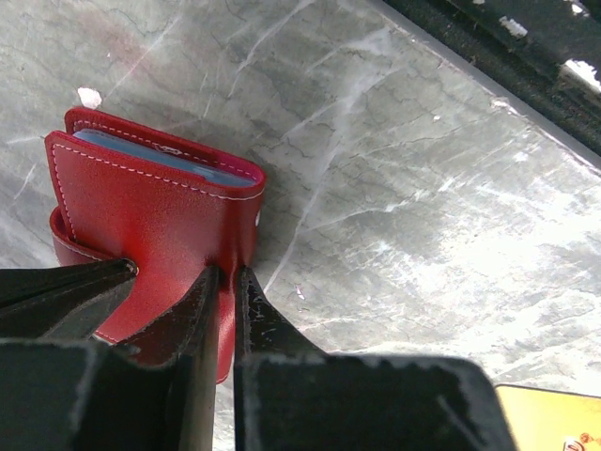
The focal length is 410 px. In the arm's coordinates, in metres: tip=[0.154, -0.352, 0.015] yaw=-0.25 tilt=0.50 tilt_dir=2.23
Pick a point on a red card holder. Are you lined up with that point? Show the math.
Red card holder: pixel (142, 211)
Going straight down, the gripper lands at: (240, 262)
Offset right in the image ~ -0.028 m
Offset up in the image ~ 0.026 m
Image right, in the arm's axes = (cos(yaw), sin(yaw)) = (cos(-0.25), sin(-0.25)) = (0.969, -0.247)
Image up, in the arm's axes = (-sin(yaw), cos(yaw)) = (0.247, 0.969)
Move = offset right * image right + offset up * image up = -0.028 * (0.969, -0.247) + 0.026 * (0.247, 0.969) = (-0.021, 0.032) m
Goal = tip + move = (0.154, -0.352) + (-0.021, 0.032) = (0.133, -0.320) m
Length of the move = sqrt((-0.021)**2 + 0.032**2) = 0.038 m
Lined up (within 0.02 m)? 0.038 >= 0.02, so no
